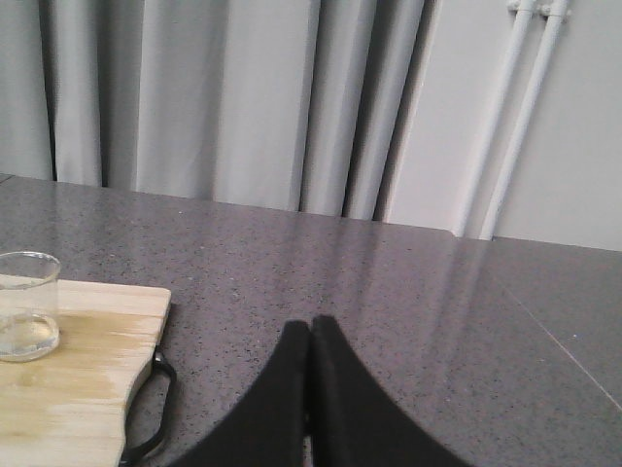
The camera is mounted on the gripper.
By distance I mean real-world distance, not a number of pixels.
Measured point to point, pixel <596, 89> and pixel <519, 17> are 7 in apart.
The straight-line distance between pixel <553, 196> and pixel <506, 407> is 20 in.
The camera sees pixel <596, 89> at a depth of 29 in.
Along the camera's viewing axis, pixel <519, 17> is 27 in out.
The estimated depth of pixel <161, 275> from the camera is 20 in.
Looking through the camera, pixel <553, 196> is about 31 in away.
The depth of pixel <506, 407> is 16 in.
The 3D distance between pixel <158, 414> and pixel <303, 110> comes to 19 in.
